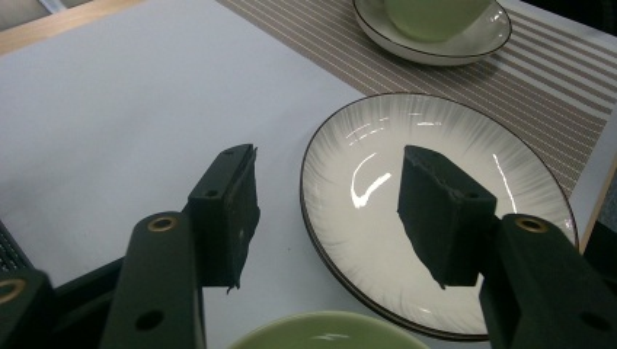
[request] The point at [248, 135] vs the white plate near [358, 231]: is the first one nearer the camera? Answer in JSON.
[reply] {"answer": false}
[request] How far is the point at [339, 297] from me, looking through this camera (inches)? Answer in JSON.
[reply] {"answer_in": 8.1}
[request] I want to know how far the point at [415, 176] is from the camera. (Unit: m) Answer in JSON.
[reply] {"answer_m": 0.096}
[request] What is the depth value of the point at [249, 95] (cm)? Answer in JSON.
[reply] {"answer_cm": 30.4}
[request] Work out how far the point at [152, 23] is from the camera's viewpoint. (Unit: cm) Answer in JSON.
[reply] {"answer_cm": 35.9}
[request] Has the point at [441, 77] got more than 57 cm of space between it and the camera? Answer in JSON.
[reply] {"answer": false}
